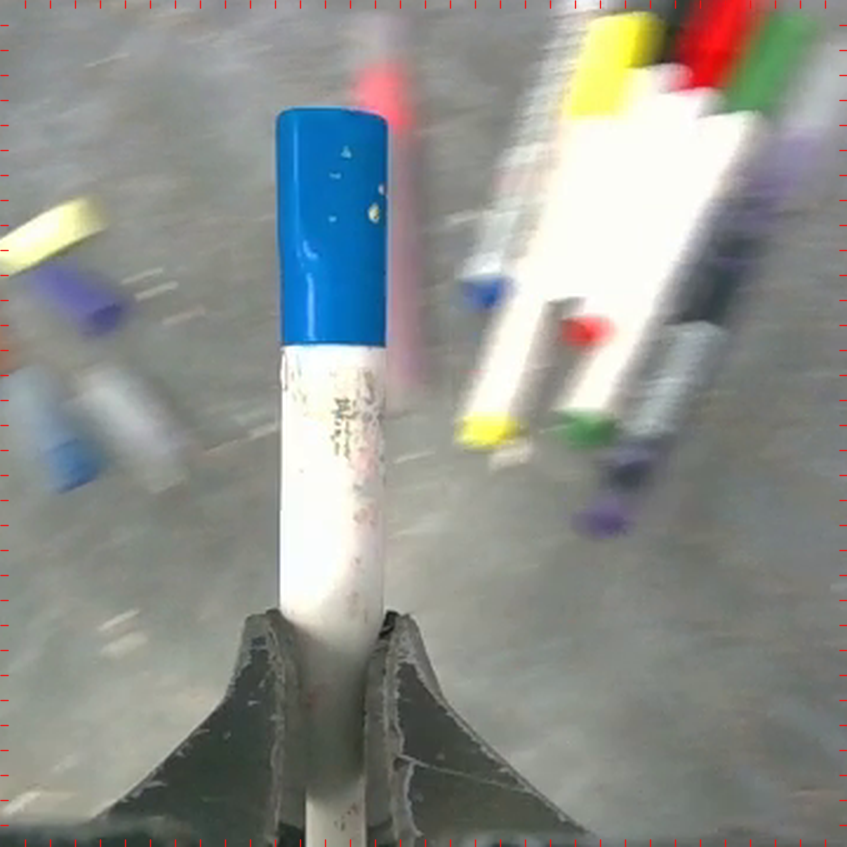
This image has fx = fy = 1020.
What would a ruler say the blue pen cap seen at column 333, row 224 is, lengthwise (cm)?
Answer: 3.1
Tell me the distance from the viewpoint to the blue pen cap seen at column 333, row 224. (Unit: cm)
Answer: 13.4
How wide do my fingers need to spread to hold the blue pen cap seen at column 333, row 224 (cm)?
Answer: 1.4
